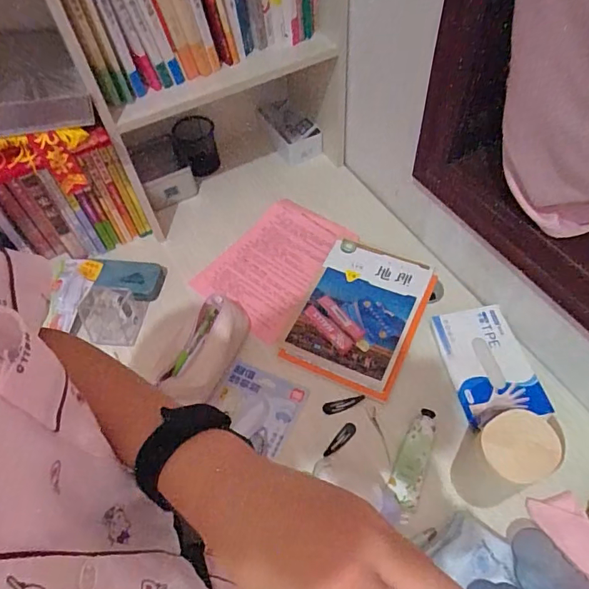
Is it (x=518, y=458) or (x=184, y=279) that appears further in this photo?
(x=184, y=279)

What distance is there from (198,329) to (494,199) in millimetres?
501

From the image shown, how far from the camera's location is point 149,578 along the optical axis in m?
0.26

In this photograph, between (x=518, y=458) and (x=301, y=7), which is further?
(x=301, y=7)

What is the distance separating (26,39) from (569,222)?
847mm

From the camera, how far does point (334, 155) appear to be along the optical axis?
108.4 centimetres

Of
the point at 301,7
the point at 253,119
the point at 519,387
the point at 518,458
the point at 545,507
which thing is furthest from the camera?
the point at 253,119

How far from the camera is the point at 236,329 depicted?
0.74 meters

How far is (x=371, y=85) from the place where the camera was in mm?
926

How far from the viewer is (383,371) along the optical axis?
0.72 m

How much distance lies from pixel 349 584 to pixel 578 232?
57.6cm

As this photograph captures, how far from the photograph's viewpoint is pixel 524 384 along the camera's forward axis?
685 millimetres

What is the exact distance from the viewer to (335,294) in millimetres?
807

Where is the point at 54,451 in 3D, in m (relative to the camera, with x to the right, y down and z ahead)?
(-0.119, 0.078, 0.230)

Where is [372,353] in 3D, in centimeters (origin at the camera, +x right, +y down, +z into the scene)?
(12.5, 9.4, 73.7)

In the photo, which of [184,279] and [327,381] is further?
[184,279]

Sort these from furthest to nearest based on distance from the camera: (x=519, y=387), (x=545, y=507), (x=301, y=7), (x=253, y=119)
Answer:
(x=253, y=119), (x=301, y=7), (x=519, y=387), (x=545, y=507)

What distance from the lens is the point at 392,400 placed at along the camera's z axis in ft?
2.28

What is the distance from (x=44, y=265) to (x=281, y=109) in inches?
30.56

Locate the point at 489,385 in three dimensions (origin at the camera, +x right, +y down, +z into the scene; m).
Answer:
(0.288, 0.134, 0.683)

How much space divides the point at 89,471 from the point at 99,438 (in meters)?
0.02

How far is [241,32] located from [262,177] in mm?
335

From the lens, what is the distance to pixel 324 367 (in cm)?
73.7
